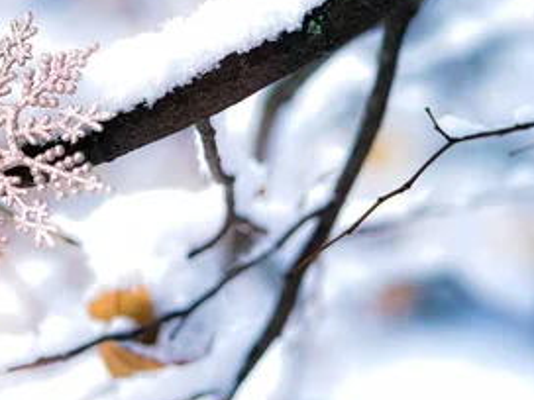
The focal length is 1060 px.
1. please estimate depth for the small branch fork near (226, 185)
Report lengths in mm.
409 mm.
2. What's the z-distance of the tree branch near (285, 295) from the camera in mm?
419 mm.
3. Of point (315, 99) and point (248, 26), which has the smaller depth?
Point (248, 26).
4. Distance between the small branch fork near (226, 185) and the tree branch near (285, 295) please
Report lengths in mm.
51 mm.
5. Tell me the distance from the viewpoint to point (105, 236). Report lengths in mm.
440 mm.
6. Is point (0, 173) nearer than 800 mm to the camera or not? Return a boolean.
True
